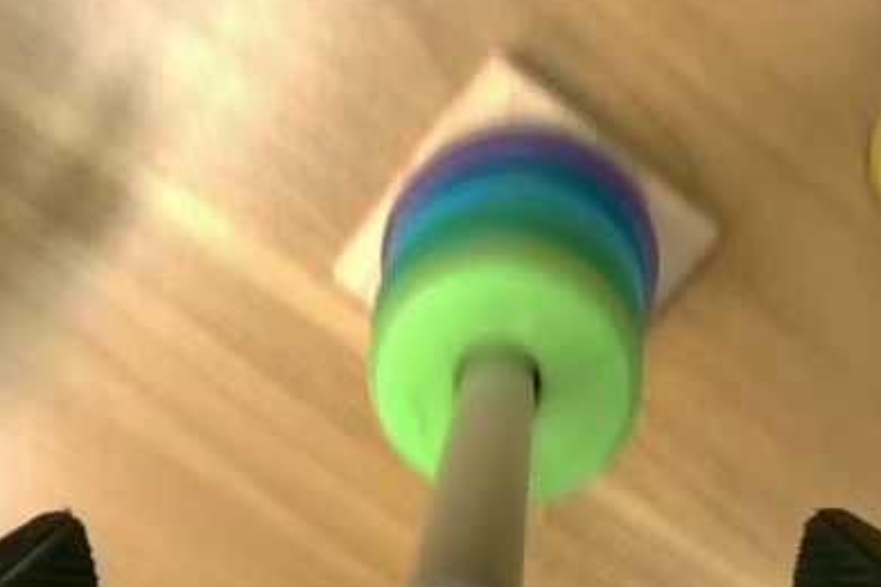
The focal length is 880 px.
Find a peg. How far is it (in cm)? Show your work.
Pixel: (480, 495)
Endpoints: (430, 499), (527, 508)
Apparent span = √((527 − 430)² + (508 − 499)²) = 97 px
True span ≈ 1.4 cm
Distance = focal length × true span / apparent span = 880 × 1.4 / 97 = 12.7 cm
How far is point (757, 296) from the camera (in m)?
0.28
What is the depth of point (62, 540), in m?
0.09
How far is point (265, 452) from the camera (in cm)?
30.9
